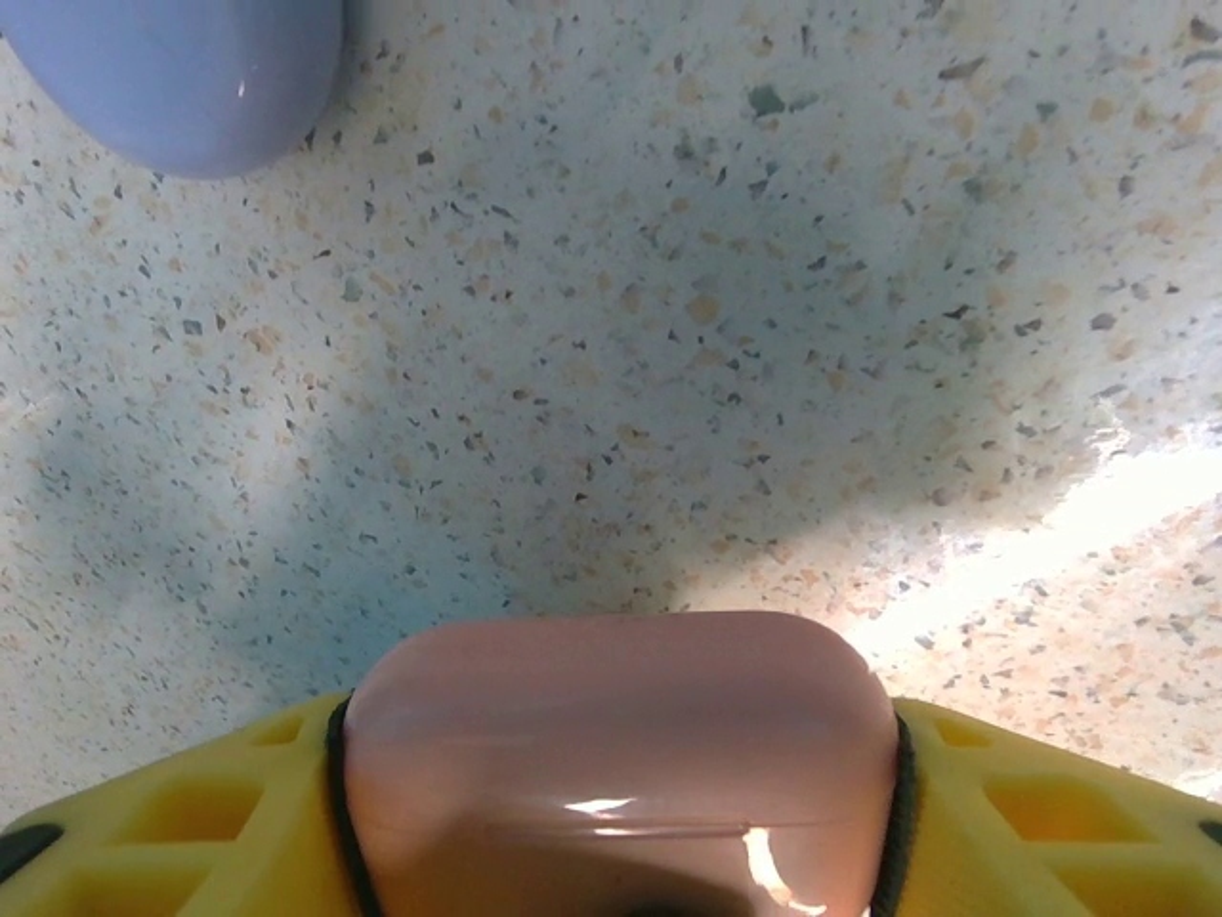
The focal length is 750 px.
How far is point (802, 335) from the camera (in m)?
0.100
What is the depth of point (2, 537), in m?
0.208
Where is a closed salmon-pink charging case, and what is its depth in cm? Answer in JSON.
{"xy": [621, 736], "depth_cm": 6.8}
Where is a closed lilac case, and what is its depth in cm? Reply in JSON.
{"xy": [172, 77], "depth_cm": 9.3}
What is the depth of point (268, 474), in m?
0.154
